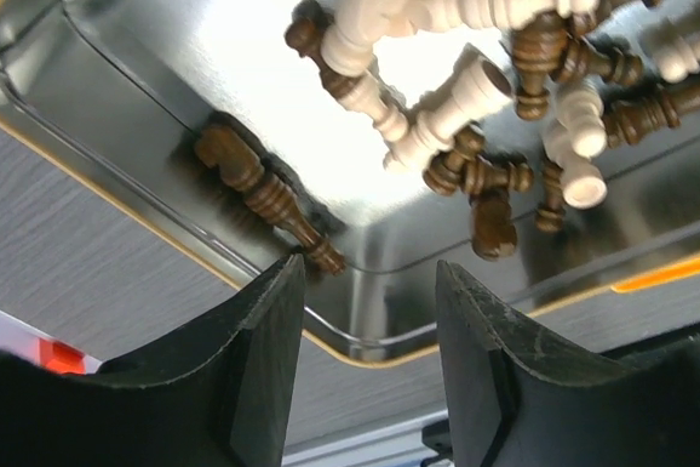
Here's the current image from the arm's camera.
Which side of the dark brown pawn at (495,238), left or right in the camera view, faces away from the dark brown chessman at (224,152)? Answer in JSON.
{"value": "right"}
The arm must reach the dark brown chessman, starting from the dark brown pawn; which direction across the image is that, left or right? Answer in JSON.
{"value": "left"}
